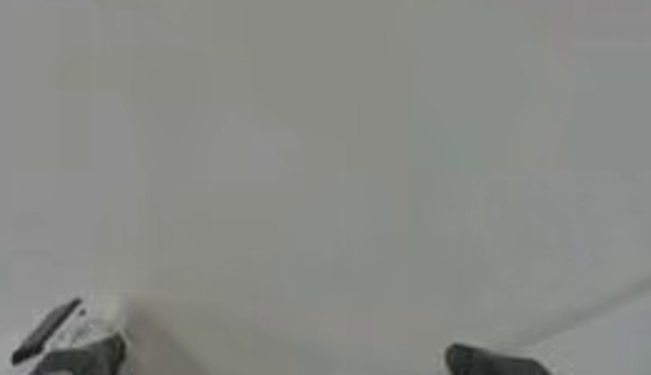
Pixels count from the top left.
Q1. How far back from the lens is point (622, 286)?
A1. Estimated at 68.7 cm.

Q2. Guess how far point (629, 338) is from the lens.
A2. Close to 64.3 cm.

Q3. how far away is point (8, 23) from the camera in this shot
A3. Looks like 66.8 cm.

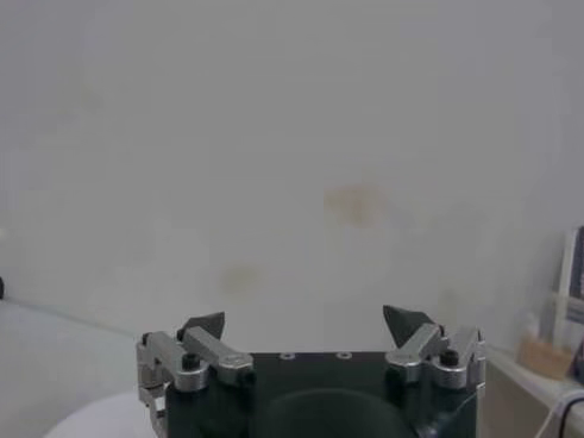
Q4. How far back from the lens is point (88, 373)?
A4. Estimated at 51.1 cm.

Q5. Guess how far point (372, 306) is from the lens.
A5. Close to 65.1 cm.

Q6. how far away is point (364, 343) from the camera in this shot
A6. Looks like 66.1 cm.

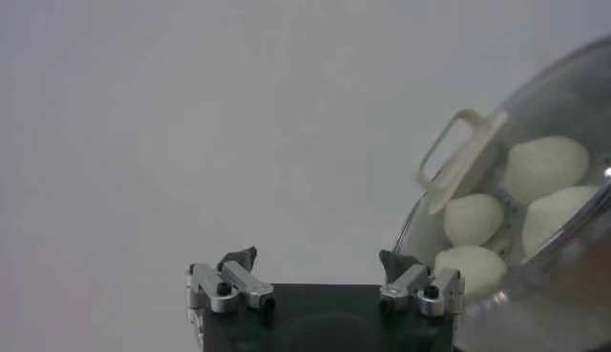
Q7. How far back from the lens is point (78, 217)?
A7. Estimated at 67.3 cm.

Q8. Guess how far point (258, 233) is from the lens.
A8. Close to 64.4 cm.

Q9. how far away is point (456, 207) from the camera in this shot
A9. Looks like 40.3 cm.

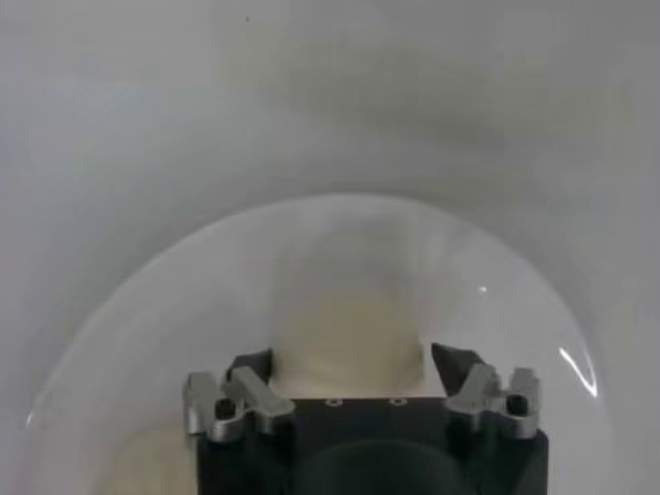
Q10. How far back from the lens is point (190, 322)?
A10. Estimated at 22.6 cm.

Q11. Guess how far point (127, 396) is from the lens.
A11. Close to 22.2 cm.

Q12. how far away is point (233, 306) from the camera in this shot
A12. Looks like 23.0 cm.

